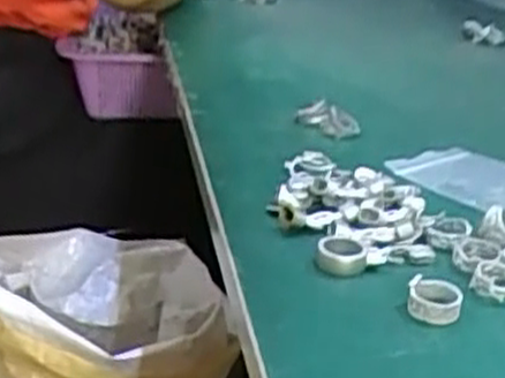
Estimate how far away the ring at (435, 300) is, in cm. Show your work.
Edges: (406, 300), (463, 300)
Real size ≈ 2.7 cm
Size in pixels = 463 − 406 = 57 px
Focal length ≈ 900 px
Distance = focal length × real size ÷ size in pixels = 900 × 2.7 ÷ 57 = 42.6 cm
